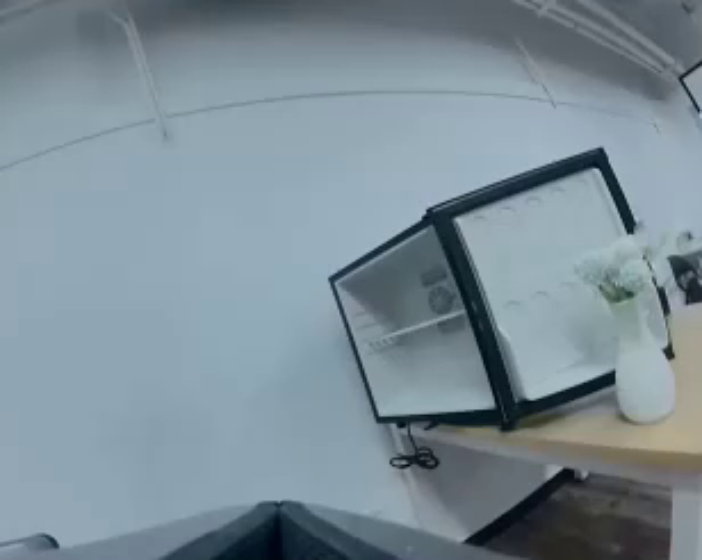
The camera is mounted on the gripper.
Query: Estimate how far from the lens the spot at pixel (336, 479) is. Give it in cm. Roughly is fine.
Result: I'd estimate 111 cm.
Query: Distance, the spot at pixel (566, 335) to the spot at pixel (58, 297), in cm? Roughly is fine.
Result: Roughly 147 cm.
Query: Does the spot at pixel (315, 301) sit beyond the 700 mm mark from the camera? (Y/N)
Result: Y
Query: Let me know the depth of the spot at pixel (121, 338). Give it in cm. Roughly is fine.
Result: The camera is 97 cm from the spot at pixel (121, 338).
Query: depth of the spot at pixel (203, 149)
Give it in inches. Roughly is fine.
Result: Around 50 in.
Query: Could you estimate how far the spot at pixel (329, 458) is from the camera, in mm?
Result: The camera is 1126 mm from the spot at pixel (329, 458).
